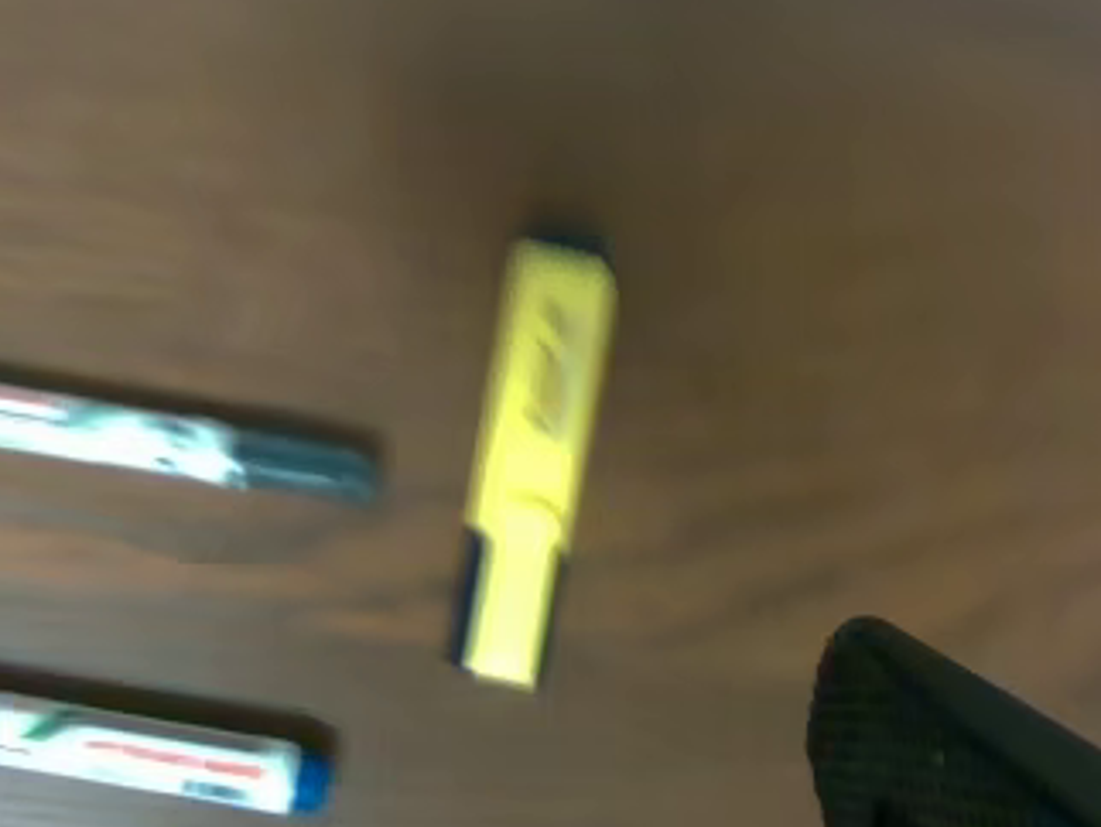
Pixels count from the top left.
In this shot, the vertical image direction of the blue marker located at (247, 770) with respect to the yellow highlighter located at (559, 288) is down.
To place the yellow highlighter located at (559, 288) at the blue marker located at (247, 770), the robot would have to move it horizontally to the left in the image.
